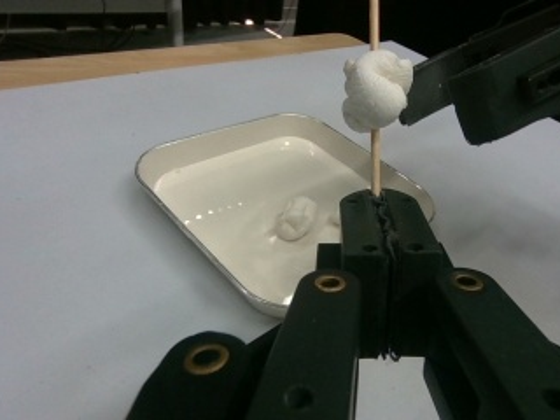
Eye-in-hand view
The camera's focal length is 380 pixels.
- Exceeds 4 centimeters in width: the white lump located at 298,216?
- No.
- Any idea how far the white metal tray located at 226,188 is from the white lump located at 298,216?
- My estimate is 6.0 centimeters.
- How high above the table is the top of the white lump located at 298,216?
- It reaches 2.1 centimeters.
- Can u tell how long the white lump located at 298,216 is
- I make the white lump located at 298,216 about 2.8 centimeters.
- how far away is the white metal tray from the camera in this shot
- Roughly 25.1 centimeters.
